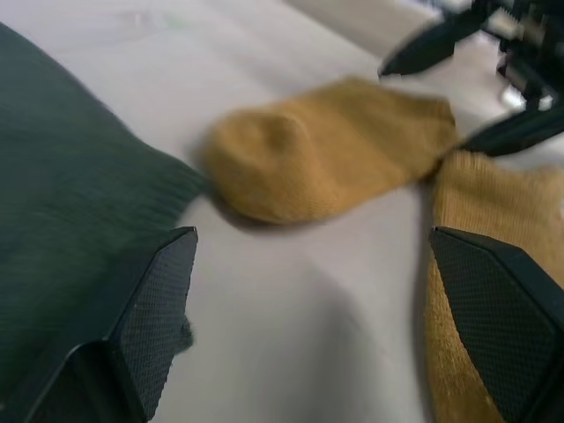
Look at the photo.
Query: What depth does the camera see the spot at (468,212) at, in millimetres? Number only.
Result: 157
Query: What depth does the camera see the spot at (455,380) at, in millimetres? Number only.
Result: 103
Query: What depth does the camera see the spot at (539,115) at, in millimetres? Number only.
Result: 169
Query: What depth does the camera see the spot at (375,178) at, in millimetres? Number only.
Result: 165
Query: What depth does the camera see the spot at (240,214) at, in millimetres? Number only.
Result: 131
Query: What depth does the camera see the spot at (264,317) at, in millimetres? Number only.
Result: 106
